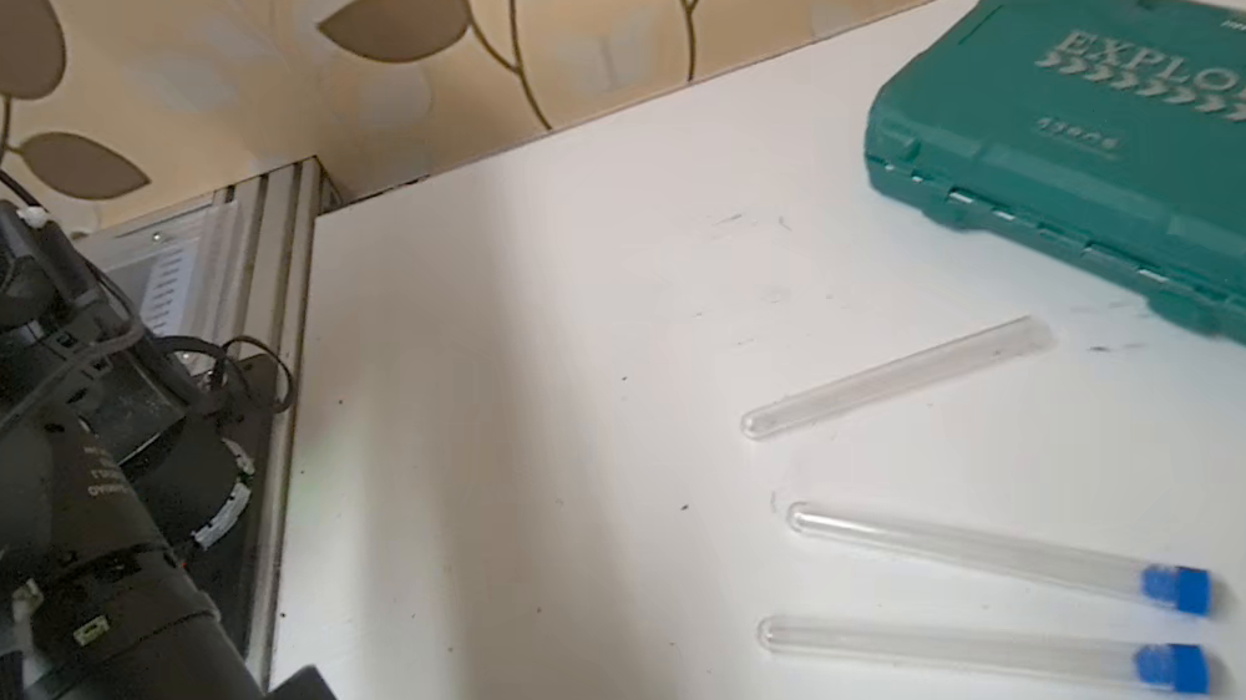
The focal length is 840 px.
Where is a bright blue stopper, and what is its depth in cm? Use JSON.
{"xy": [1174, 584], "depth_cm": 32.3}
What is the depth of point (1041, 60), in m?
0.461
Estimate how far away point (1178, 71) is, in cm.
42.9
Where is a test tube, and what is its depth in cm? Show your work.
Position in the image: (1024, 335)
Opposite edges: (741, 425), (1046, 328)
Span in the image = √((1046 − 741)² + (425 − 328)²) = 320 px
Real span ≈ 15.6 cm
Depth = focal length × real span ÷ span in the image = 840 × 15.6 ÷ 320 = 41.0 cm
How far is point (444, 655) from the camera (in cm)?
39.0
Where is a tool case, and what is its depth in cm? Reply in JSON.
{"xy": [1240, 158], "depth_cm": 38.3}
